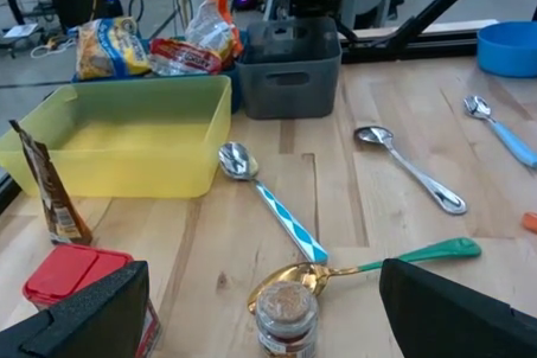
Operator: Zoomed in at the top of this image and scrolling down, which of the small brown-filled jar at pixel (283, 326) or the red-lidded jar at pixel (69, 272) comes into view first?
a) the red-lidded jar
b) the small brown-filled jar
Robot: a
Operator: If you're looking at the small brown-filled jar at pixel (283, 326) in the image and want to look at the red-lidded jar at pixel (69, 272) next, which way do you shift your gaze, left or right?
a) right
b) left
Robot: b
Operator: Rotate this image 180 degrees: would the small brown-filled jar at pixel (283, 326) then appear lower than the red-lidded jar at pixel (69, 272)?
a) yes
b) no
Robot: b
